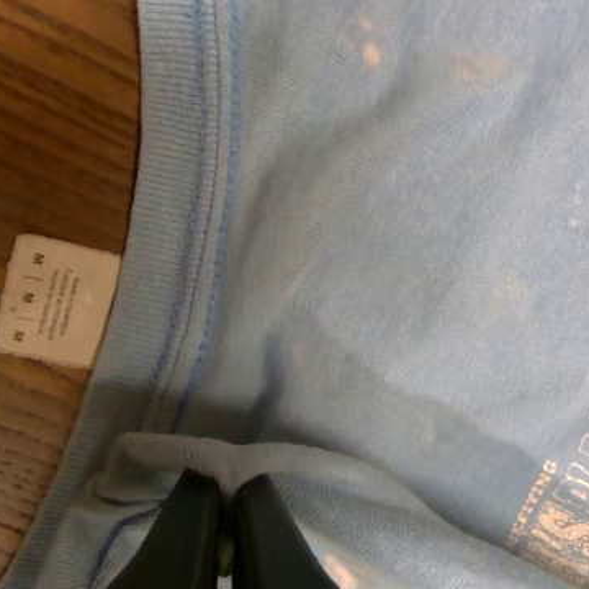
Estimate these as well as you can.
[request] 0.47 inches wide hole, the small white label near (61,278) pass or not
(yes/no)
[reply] no
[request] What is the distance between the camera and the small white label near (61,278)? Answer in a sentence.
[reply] It's about 4.6 inches away.
